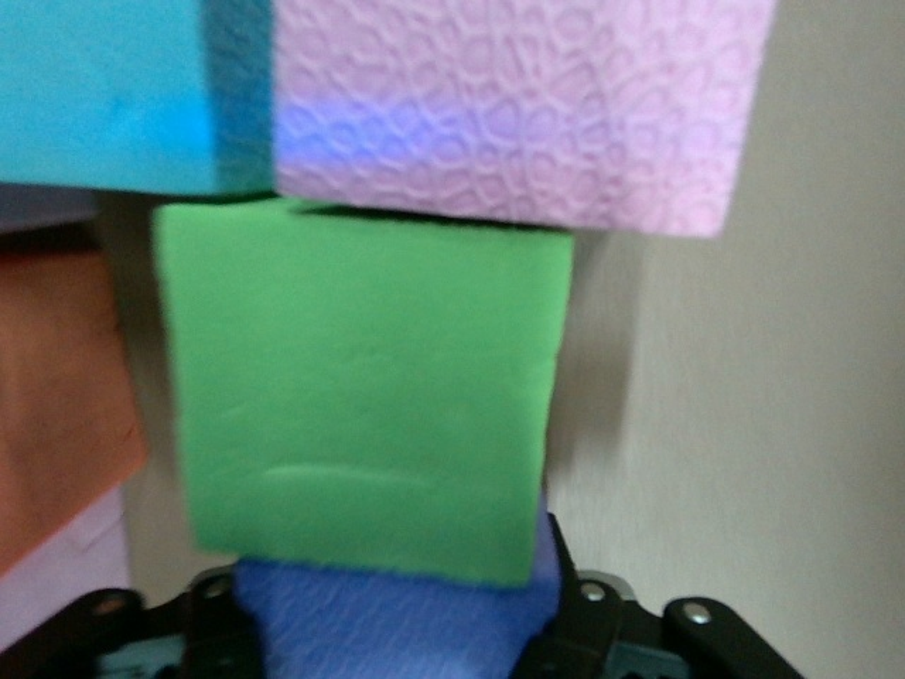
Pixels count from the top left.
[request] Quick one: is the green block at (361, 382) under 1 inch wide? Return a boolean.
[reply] False
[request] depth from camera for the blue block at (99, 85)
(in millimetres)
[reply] 73 millimetres, roughly.
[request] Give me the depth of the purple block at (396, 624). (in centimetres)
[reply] The purple block at (396, 624) sits about 9.1 centimetres away.
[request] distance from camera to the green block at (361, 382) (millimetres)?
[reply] Roughly 81 millimetres.
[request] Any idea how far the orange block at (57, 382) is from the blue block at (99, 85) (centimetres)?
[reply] Straight line: 8.3 centimetres.
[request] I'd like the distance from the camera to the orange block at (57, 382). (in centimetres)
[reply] It's 12.7 centimetres away.
